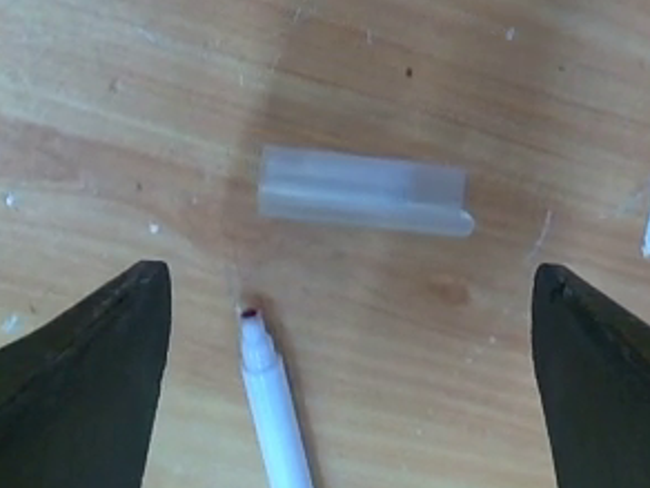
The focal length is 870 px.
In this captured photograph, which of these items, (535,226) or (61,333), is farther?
(535,226)

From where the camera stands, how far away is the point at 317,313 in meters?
0.189

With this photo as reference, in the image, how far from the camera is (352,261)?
0.183 meters

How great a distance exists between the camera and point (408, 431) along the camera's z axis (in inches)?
7.97

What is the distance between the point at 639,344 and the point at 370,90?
0.080 meters

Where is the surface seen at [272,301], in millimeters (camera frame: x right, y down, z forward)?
(-11, 12, 188)

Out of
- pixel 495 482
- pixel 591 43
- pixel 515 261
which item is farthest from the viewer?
pixel 495 482

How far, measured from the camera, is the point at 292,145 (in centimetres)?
17.2

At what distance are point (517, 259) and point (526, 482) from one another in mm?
60

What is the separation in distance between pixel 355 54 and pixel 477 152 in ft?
0.104

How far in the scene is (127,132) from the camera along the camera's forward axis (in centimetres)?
17.1

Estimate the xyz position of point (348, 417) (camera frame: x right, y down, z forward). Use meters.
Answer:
(0.006, 0.039, 0.201)

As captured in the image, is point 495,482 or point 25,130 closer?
point 25,130

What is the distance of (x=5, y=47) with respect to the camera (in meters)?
0.164

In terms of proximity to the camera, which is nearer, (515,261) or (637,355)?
(637,355)

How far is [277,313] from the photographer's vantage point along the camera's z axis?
18.9 centimetres

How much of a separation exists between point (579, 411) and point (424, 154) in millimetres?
68

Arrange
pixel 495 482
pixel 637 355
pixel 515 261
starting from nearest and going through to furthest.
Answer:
pixel 637 355 < pixel 515 261 < pixel 495 482

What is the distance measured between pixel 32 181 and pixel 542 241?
0.345 ft

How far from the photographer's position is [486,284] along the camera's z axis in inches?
7.28

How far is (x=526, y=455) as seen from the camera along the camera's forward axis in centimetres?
20.5

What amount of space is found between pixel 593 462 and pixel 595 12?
0.086m

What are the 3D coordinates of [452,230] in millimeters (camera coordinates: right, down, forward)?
(27, -3, 179)
